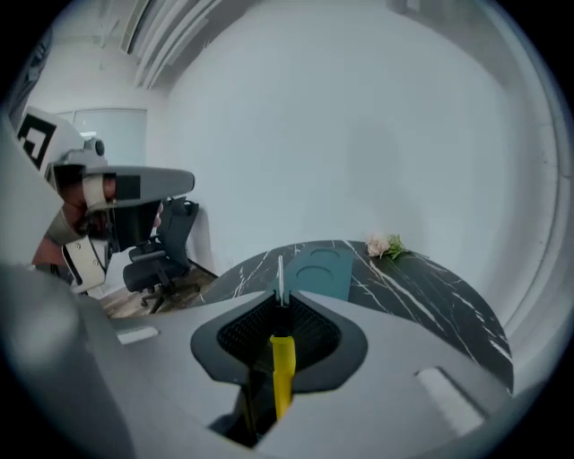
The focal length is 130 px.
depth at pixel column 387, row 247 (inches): 16
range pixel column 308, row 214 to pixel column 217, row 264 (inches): 42
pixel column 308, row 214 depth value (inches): 25
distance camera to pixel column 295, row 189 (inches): 25
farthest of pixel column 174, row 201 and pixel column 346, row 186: pixel column 174, row 201
